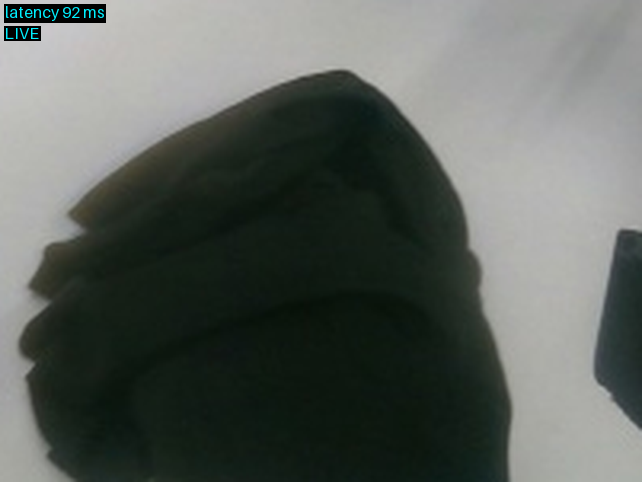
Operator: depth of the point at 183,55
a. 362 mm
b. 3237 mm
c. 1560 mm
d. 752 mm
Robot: a. 362 mm
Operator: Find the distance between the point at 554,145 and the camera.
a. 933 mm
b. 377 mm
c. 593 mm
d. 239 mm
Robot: b. 377 mm
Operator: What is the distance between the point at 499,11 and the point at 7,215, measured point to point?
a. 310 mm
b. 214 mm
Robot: a. 310 mm
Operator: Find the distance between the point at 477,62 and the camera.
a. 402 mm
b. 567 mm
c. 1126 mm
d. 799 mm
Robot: a. 402 mm
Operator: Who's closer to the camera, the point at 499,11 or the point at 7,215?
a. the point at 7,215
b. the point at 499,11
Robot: a. the point at 7,215
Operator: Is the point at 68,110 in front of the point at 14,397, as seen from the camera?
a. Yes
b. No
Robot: b. No
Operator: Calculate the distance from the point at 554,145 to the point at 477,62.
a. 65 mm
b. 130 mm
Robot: a. 65 mm
